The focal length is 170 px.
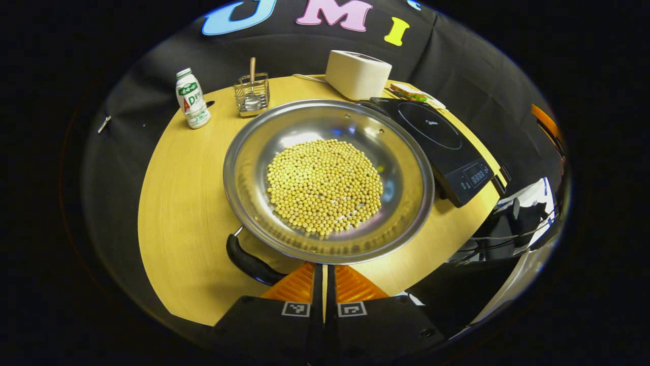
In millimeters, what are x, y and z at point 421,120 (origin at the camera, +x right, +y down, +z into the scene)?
(237, -179, 313)

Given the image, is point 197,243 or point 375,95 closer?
point 197,243

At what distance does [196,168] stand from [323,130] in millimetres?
251

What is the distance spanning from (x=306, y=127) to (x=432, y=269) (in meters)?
0.333

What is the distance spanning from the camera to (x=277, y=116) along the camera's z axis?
20.8cm

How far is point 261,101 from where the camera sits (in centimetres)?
31.4

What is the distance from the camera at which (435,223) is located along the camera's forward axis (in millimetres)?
233

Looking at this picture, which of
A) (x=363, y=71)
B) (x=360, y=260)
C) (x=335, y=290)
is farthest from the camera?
(x=363, y=71)

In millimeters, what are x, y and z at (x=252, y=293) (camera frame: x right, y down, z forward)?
(-90, 154, 147)

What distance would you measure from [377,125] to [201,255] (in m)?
0.346

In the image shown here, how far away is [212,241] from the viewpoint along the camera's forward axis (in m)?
0.177

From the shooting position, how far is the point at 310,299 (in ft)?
0.251

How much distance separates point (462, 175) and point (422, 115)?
20.8 centimetres

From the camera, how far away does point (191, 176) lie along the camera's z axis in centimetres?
22.8

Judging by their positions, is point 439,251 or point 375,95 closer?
point 439,251

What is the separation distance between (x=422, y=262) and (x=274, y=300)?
0.753ft

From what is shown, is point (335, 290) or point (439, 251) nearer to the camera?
point (335, 290)

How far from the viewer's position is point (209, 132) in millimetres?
297

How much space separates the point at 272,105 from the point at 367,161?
0.322 m

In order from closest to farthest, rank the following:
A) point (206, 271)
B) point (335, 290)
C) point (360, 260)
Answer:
point (335, 290)
point (360, 260)
point (206, 271)

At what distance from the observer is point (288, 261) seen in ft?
0.592

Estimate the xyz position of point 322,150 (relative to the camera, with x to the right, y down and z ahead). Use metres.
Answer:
(-0.002, -0.063, 0.245)

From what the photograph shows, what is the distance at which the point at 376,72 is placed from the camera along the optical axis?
12.61 inches
